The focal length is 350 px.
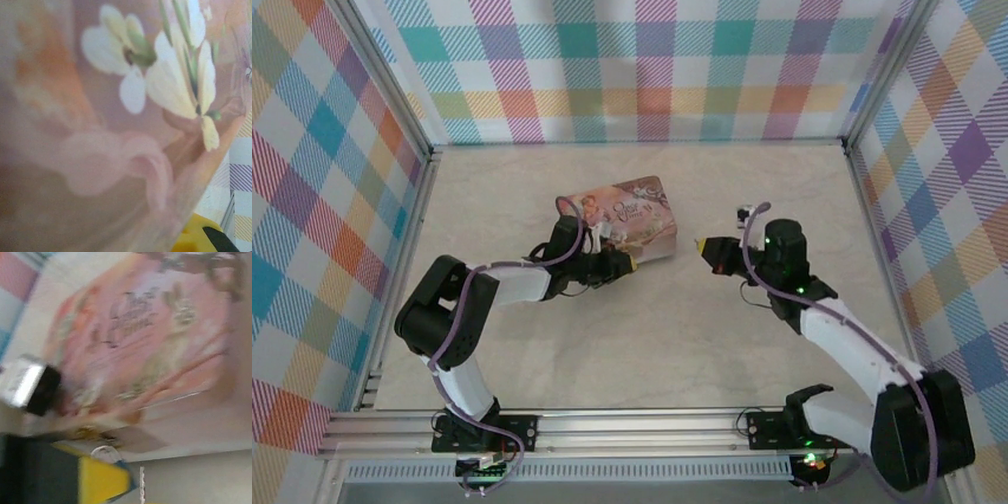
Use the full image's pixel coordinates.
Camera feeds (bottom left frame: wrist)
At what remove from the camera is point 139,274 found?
292 millimetres

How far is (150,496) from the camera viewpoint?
316 mm

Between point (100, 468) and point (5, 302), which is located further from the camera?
point (5, 302)

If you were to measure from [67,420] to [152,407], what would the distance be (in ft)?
0.292

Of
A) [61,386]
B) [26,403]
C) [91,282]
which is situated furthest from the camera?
[91,282]

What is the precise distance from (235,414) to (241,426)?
16 millimetres

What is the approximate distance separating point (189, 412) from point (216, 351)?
40 mm

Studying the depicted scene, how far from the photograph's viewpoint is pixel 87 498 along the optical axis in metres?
0.237

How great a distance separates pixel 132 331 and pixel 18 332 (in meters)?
0.534

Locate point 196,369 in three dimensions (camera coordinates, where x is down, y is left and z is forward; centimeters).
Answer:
(-0.5, -3.9, 19.5)

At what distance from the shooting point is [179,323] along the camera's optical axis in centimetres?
22.5

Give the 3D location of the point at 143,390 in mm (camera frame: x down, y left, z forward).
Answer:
(8, -11, 214)

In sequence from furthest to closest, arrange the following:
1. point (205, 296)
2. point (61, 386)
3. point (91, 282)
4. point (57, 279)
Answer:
point (57, 279) → point (91, 282) → point (61, 386) → point (205, 296)

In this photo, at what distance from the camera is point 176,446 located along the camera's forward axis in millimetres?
263

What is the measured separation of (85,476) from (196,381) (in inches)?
4.15

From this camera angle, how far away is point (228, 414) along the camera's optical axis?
0.660 feet

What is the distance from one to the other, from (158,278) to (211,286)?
61 millimetres

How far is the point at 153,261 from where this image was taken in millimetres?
284

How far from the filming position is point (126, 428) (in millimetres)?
240

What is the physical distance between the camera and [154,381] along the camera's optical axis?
0.211m

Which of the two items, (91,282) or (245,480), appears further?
(91,282)

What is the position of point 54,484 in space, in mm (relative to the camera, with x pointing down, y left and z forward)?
(74, 49, 243)

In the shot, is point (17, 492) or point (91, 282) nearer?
point (17, 492)
